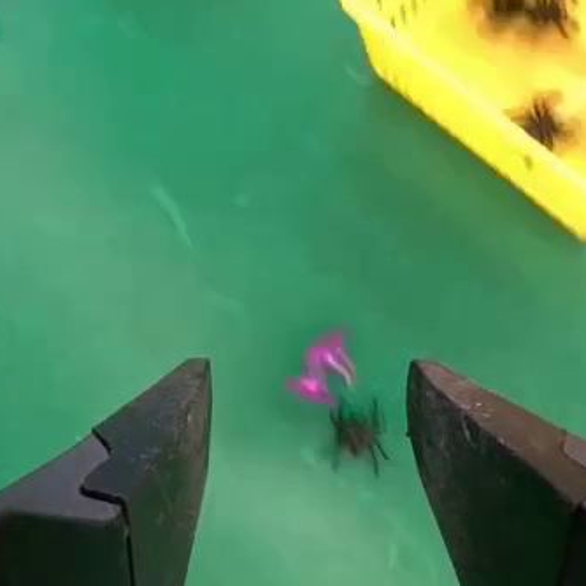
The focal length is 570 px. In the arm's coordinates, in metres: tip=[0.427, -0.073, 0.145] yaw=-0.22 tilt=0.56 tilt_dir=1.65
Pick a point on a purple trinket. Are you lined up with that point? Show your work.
Purple trinket: at (323, 364)
Going straight down, the gripper lands at: (354, 393)
Offset right in the image ≈ -0.013 m
Offset up in the image ≈ 0.012 m
Image right, in the arm's axes = (cos(yaw), sin(yaw)) = (cos(-0.22), sin(-0.22)) = (0.976, -0.218)
Image up, in the arm's axes = (-sin(yaw), cos(yaw)) = (0.218, 0.976)
Move = offset right × image right + offset up × image up = -0.013 × (0.976, -0.218) + 0.012 × (0.218, 0.976) = (-0.010, 0.015) m
New position = tip + move = (0.427, -0.073) + (-0.010, 0.015) = (0.417, -0.058) m
Length of the move = √((-0.010)² + 0.015²) = 0.018 m
Lined up (within 0.02 m)? 0.018 < 0.02, so yes
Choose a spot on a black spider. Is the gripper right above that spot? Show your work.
Black spider: at (358, 432)
Going straight down, the gripper lands at: (354, 393)
Offset right in the image ≈ 0.002 m
Offset up in the image ≈ -0.017 m
Image right, in the arm's axes = (cos(yaw), sin(yaw)) = (cos(-0.22), sin(-0.22)) = (0.976, -0.218)
Image up, in the arm's axes = (-sin(yaw), cos(yaw)) = (0.218, 0.976)
Move = offset right × image right + offset up × image up = 0.002 × (0.976, -0.218) + (-0.017) × (0.218, 0.976) = (-0.002, -0.017) m
New position = tip + move = (0.427, -0.073) + (-0.002, -0.017) = (0.425, -0.090) m
Length of the move = √((-0.002)² + (-0.017)²) = 0.017 m
Lined up (within 0.02 m)? 0.017 < 0.02, so yes
